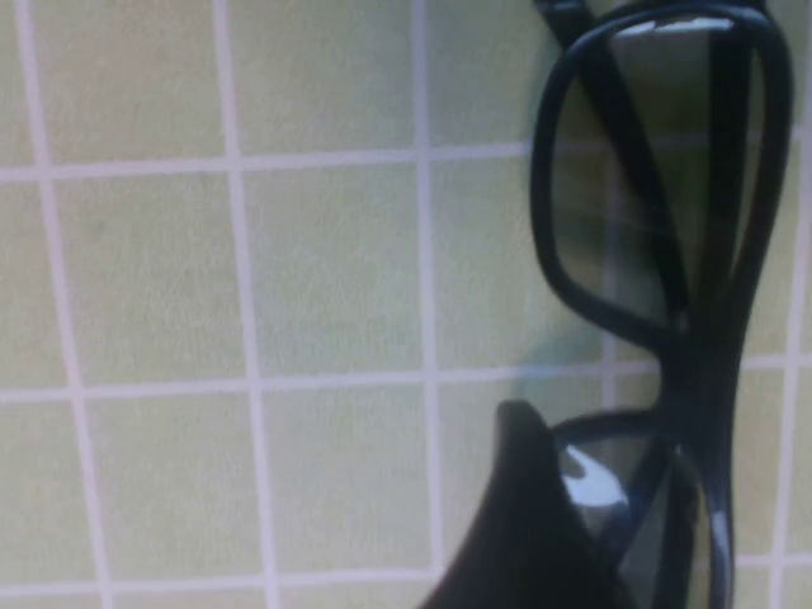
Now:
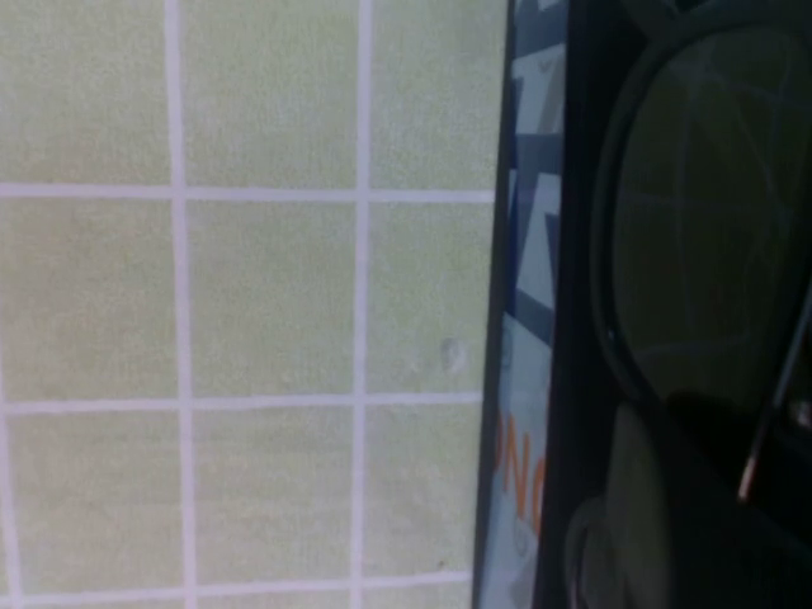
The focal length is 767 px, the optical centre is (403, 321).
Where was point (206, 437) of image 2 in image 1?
out of view
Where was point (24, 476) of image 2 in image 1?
out of view
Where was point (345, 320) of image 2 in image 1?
out of view
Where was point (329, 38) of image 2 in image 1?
out of view
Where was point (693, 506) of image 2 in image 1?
on the gripper
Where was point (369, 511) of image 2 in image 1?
out of view
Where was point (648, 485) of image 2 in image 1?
on the gripper
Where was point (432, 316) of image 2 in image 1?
out of view
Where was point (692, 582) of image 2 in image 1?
on the gripper
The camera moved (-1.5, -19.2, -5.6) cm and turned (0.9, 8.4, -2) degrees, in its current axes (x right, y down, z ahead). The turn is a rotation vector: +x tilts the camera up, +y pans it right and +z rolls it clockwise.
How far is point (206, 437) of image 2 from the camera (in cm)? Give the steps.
Match in image 1: out of view, so can't triangulate
Depth by eye ~ 18.4 cm
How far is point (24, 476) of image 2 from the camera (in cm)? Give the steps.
Match in image 1: out of view, so can't triangulate
Depth by eye ~ 17.9 cm
